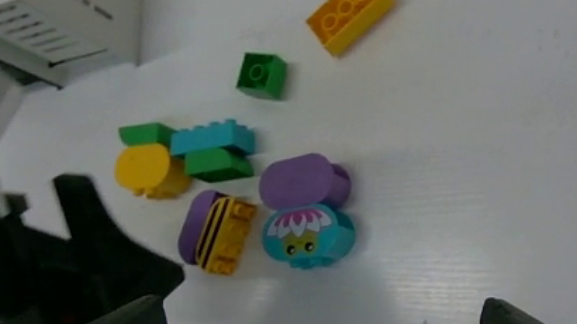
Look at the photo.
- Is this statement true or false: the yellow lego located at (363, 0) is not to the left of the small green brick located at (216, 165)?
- true
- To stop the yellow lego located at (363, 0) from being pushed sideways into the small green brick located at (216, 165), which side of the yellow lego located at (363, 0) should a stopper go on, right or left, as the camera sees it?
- left
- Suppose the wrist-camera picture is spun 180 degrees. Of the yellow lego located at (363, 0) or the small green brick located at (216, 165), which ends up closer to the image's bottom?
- the yellow lego
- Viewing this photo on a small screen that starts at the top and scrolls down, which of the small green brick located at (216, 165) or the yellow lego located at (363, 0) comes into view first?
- the yellow lego
